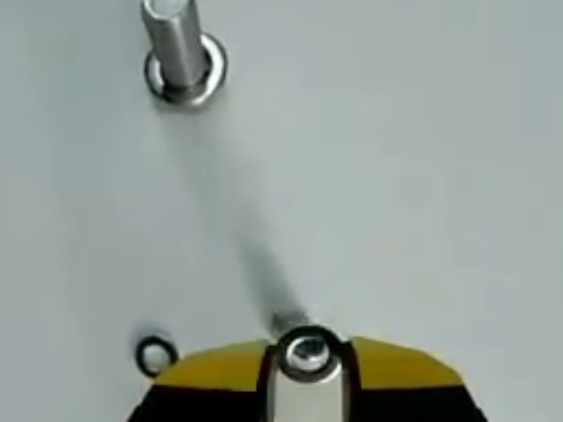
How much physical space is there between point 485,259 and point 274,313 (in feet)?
0.328

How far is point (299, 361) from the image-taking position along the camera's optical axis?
0.415ft

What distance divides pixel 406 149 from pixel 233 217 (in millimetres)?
85

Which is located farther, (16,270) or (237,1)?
(237,1)

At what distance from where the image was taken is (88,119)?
20.2cm

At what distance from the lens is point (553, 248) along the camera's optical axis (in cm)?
20.6

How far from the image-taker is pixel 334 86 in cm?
21.3

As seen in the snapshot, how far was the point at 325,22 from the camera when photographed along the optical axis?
8.60 inches

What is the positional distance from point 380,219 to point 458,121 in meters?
0.065

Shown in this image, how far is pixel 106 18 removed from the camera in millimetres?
211

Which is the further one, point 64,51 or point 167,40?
point 64,51

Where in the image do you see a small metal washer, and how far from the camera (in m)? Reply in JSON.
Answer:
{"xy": [307, 357], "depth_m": 0.127}

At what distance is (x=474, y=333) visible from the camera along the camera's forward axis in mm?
197

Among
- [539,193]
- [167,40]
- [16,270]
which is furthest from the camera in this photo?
[539,193]

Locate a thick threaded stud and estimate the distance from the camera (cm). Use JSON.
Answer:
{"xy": [176, 40], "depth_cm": 15.4}

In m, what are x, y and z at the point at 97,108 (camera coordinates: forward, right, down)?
(0.203, -0.087, -0.046)

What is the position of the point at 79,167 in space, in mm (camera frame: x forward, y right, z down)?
(198, -92, -18)

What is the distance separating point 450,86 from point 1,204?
22.8 cm

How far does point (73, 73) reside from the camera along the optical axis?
0.205 metres
